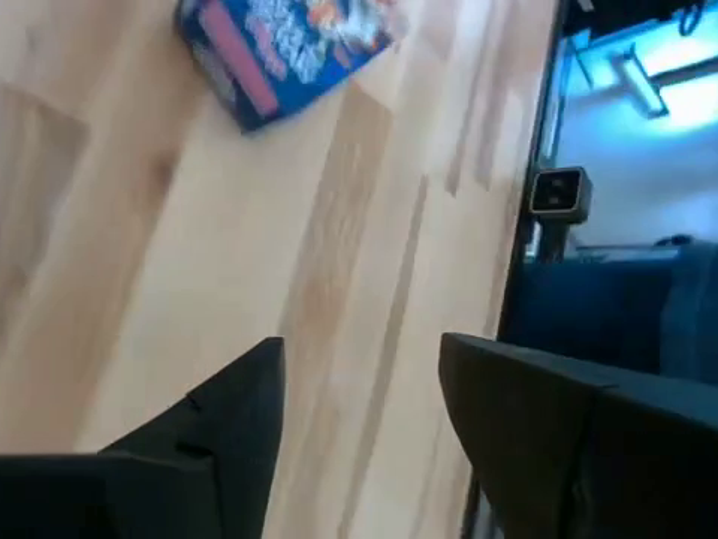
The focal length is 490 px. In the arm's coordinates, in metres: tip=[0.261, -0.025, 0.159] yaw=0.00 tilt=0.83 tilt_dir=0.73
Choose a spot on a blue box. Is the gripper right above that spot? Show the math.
Blue box: pixel (274, 54)
Spot straight below the gripper: (124, 357)
Error right in the image ≈ 0.044 m
Error up in the image ≈ 0.148 m
Image right, in the arm's axes = (cos(yaw), sin(yaw)) = (cos(0.00), sin(0.00)) = (1.000, 0.000)
Image up, in the arm's axes = (-sin(yaw), cos(yaw)) = (0.000, 1.000)
Move = error right × image right + error up × image up = 0.044 × (1.000, 0.000) + 0.148 × (0.000, 1.000) = (0.044, 0.148) m
Goal = tip + move = (0.261, -0.025) + (0.044, 0.148) = (0.305, 0.123) m
Distance to move = √(0.044² + 0.148²) = 0.154 m
Lined up (within 0.02 m)? 0.154 ≥ 0.02, so no
